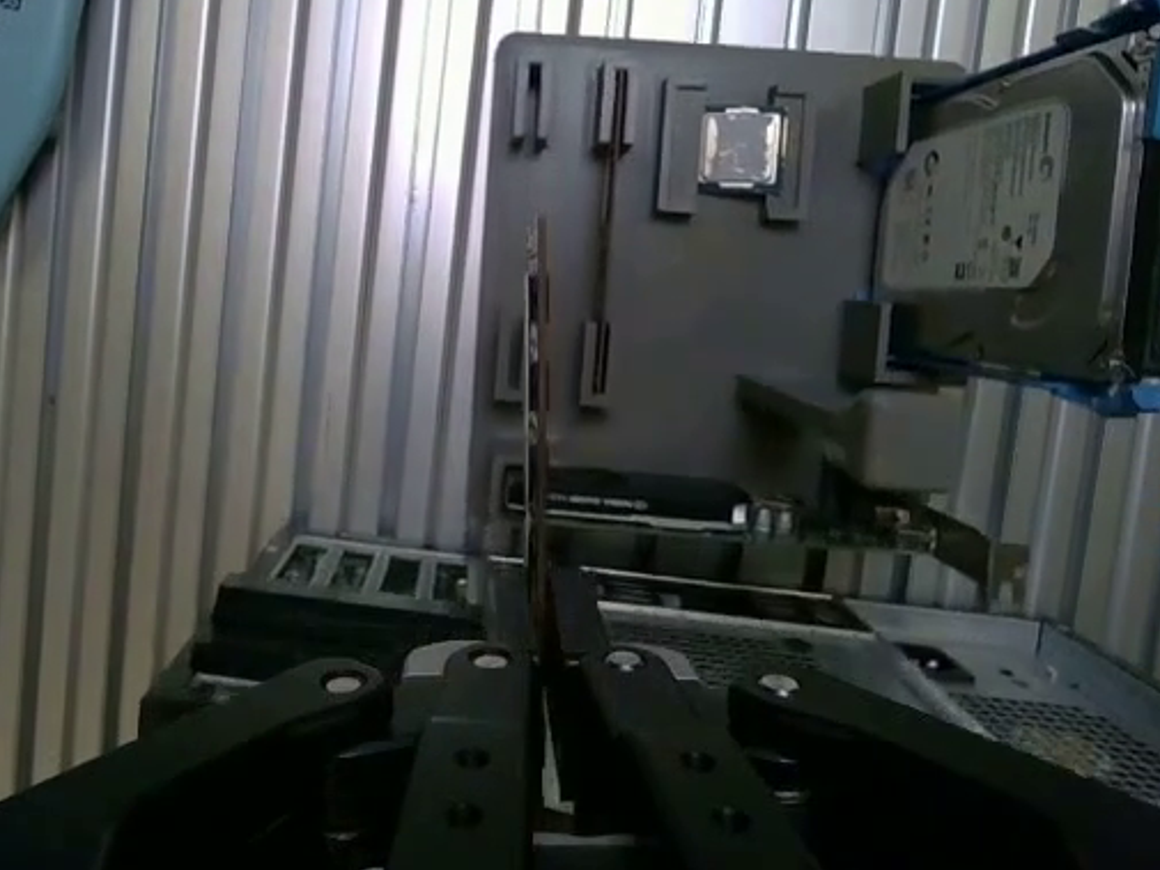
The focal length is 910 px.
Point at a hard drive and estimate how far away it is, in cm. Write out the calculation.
Pixel: (1009, 212)
Edge pixels: (1015, 373), (1055, 63)
Apparent size = √((1055 - 1015)² + (373 - 63)²) = 313 px
Real size ≈ 9.8 cm
Distance from the camera = focal length × real size / apparent size = 910 × 9.8 / 313 = 28.5 cm
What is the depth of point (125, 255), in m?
0.403
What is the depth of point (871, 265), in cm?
39.4
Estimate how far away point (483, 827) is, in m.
0.076
